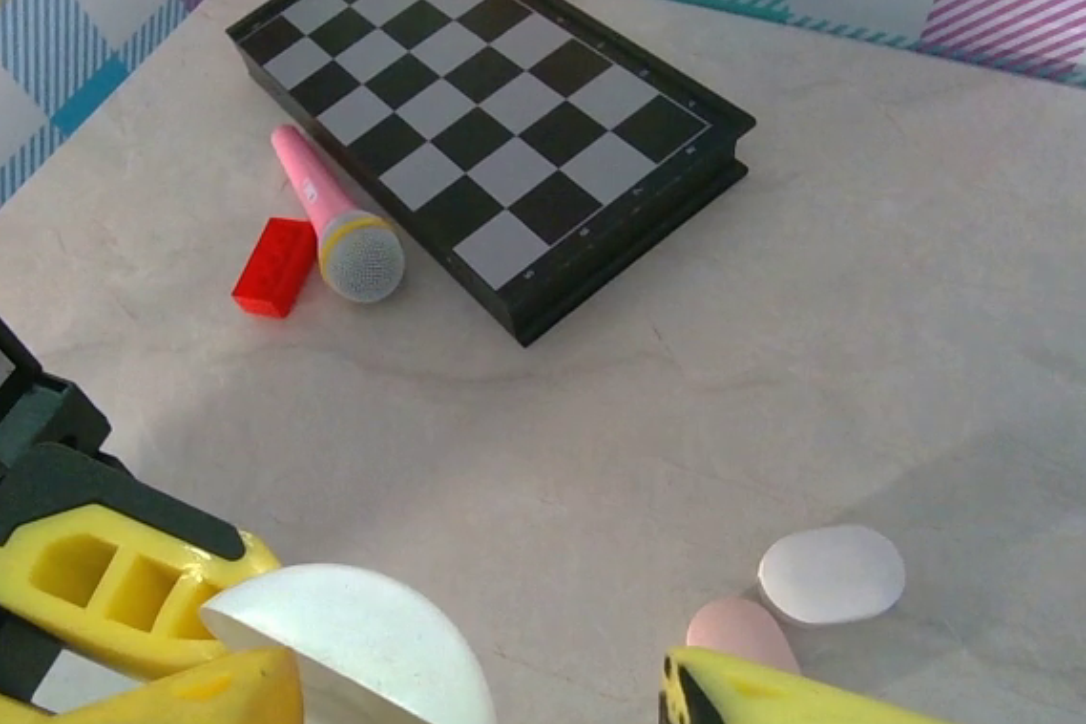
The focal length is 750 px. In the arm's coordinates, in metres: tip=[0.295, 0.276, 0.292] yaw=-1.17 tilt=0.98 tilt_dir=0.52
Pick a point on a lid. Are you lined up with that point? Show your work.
Lid: at (371, 660)
Going straight down, the gripper lands at: (482, 690)
Gap right in the image ≈ -0.014 m
Gap up in the image ≈ 0.004 m
Image right, in the arm's axes = (cos(yaw), sin(yaw)) = (cos(-1.17), sin(-1.17)) = (0.390, -0.921)
Image up, in the arm's axes = (-sin(yaw), cos(yaw)) = (0.921, 0.390)
Move = gap right * image right + gap up * image up = -0.014 * (0.390, -0.921) + 0.004 * (0.921, 0.390) = (-0.002, 0.014) m
Target = tip + move = (0.295, 0.276) + (-0.002, 0.014) = (0.293, 0.290) m
Distance to move = sqrt((-0.002)^2 + 0.014^2) = 0.014 m
Lined up (within 0.02 m)? 0.014 < 0.02, so yes
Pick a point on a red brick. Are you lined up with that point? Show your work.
Red brick: at (270, 268)
Going straight down, the gripper lands at: (482, 690)
Gap right in the image ≈ -0.174 m
Gap up in the image ≈ 0.293 m
Image right, in the arm's axes = (cos(yaw), sin(yaw)) = (cos(-1.17), sin(-1.17)) = (0.390, -0.921)
Image up, in the arm's axes = (-sin(yaw), cos(yaw)) = (0.921, 0.390)
Move = gap right * image right + gap up * image up = -0.174 * (0.390, -0.921) + 0.293 * (0.921, 0.390) = (0.202, 0.275) m
Target = tip + move = (0.295, 0.276) + (0.202, 0.275) = (0.497, 0.551) m
Distance to move = sqrt(0.202^2 + 0.275^2) = 0.341 m
Lined up (within 0.02 m)? 0.341 >= 0.02, so no
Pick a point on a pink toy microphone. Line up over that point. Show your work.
Pink toy microphone: at (333, 230)
Going straight down, the gripper lands at: (482, 690)
Gap right in the image ≈ -0.122 m
Gap up in the image ≈ 0.291 m
Image right, in the arm's axes = (cos(yaw), sin(yaw)) = (cos(-1.17), sin(-1.17)) = (0.390, -0.921)
Image up, in the arm's axes = (-sin(yaw), cos(yaw)) = (0.921, 0.390)
Move = gap right * image right + gap up * image up = -0.122 * (0.390, -0.921) + 0.291 * (0.921, 0.390) = (0.220, 0.226) m
Target = tip + move = (0.295, 0.276) + (0.220, 0.226) = (0.515, 0.502) m
Distance to move = sqrt(0.220^2 + 0.226^2) = 0.315 m
Lined up already (within 0.02 m)? 0.315 >= 0.02, so no
